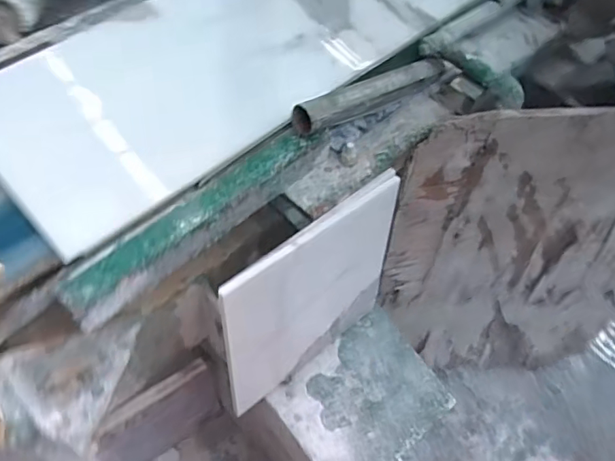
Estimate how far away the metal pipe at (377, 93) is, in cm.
73.1
